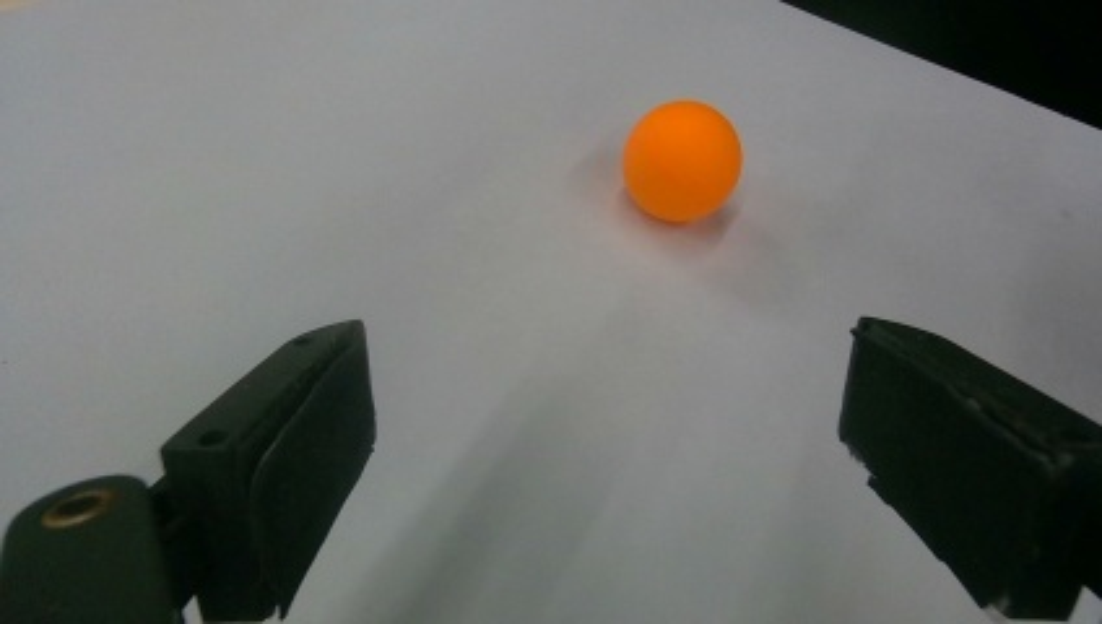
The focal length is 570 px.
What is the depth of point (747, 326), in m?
0.179
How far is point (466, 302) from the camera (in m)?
0.171
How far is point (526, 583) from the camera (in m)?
0.128
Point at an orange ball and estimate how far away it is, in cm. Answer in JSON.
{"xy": [682, 149], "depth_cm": 17.7}
